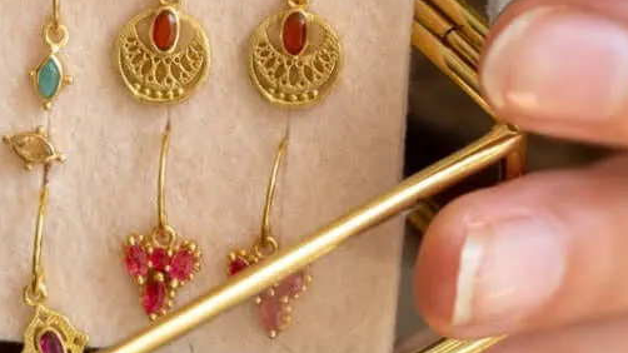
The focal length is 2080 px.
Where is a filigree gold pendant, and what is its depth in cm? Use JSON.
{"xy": [163, 55], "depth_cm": 22.1}
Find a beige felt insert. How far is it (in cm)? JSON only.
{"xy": [94, 16], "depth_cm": 22.5}
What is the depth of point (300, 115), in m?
0.22
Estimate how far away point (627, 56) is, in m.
0.22
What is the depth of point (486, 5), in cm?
22.4
